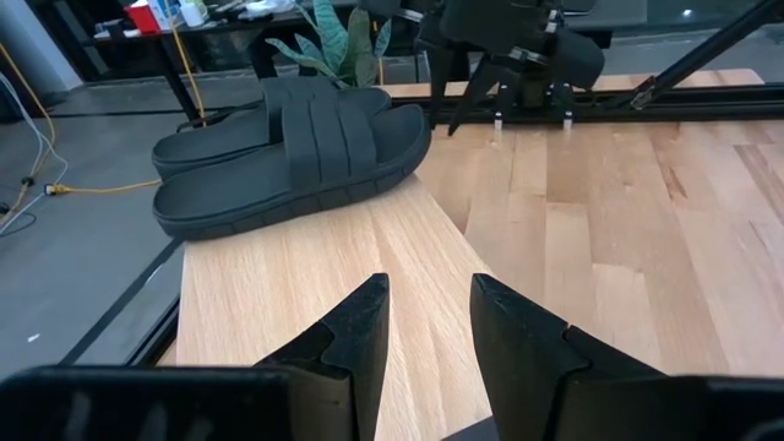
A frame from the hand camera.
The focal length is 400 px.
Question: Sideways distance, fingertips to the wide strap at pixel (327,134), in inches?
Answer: 2.5 inches to the left, roughly.

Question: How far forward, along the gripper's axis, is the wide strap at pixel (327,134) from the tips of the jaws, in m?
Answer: Something like 0.220 meters.

